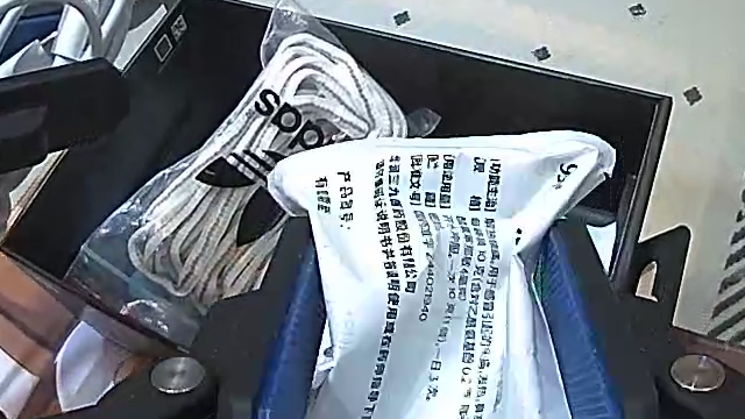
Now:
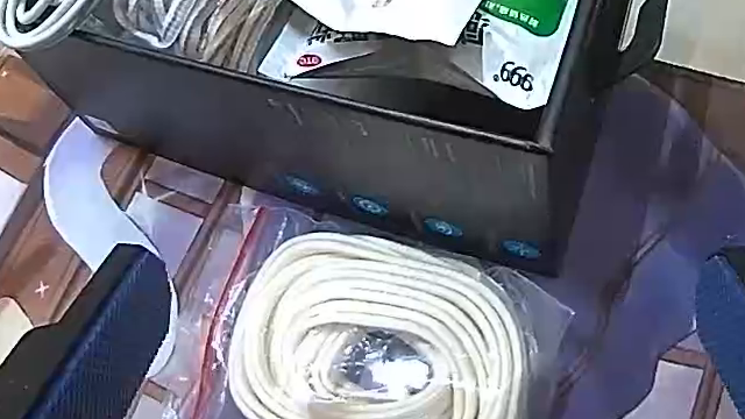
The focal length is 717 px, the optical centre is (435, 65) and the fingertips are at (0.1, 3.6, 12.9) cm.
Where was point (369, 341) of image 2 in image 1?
out of view
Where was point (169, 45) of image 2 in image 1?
[185, 294]
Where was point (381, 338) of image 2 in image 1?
out of view
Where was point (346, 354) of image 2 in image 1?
out of view
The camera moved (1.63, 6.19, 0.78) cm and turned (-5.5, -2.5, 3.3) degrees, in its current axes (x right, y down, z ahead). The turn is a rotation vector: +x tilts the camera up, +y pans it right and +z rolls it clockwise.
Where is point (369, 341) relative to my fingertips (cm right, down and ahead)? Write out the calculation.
Same point in image 1: out of view, so can't triangulate
Depth by eye: about 17.5 cm
Right of the camera: about -1.7 cm
Down from the camera: about 7.1 cm
From the fingertips = (right, down, depth) - fingertips = (-1.7, 7.1, 17.5) - (0.1, 3.6, 12.9) = (-1.8, 3.5, 4.6) cm
Would the fingertips close on that exact spot? no
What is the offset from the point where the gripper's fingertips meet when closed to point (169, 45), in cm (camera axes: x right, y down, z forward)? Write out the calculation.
Same point in image 1: (185, 294)
Lens distortion: too large to triangulate
Depth by eye: about 20.4 cm
Right of the camera: about -8.0 cm
Down from the camera: about -0.6 cm
From the fingertips = (right, down, depth) - fingertips = (-8.0, -0.6, 20.4) - (0.1, 3.6, 12.9) = (-8.1, -4.2, 7.5) cm
Would the fingertips close on that exact spot? no
